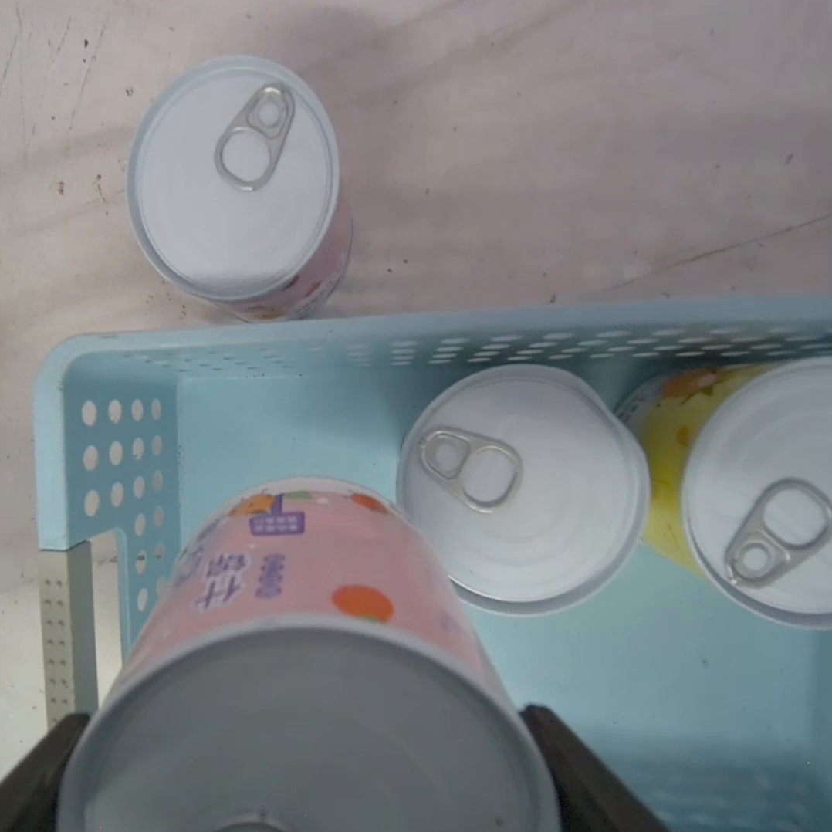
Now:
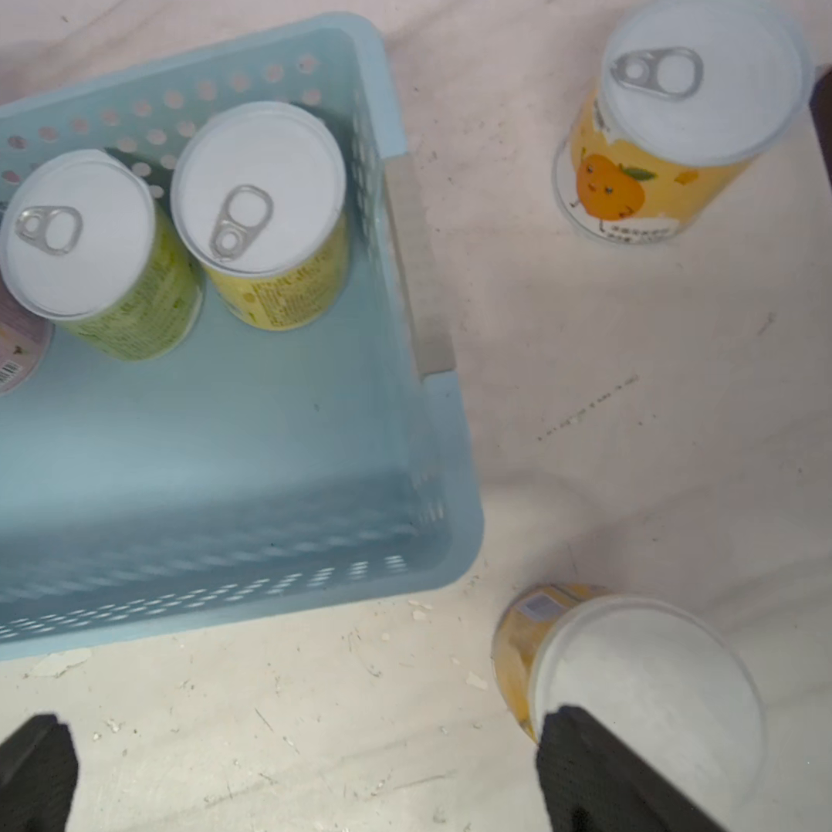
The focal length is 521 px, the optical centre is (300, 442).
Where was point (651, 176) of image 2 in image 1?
out of view
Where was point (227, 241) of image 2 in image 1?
[751, 557]
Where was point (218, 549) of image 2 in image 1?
hidden
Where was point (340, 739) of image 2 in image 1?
out of view
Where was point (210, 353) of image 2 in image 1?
hidden
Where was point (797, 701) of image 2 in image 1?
out of view
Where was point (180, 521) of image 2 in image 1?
hidden
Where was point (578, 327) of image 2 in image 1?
out of view
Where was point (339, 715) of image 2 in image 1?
out of view
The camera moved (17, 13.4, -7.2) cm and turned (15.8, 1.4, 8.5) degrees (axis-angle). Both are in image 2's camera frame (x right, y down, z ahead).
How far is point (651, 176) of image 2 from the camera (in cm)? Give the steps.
Match in image 1: out of view, so can't triangulate
Depth by eye ≈ 21.4 cm
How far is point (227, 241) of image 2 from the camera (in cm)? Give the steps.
Match in image 1: (751, 557)
Lens distortion: small, but non-square pixels can throw off triangulation
Depth by eye ≈ 22.1 cm
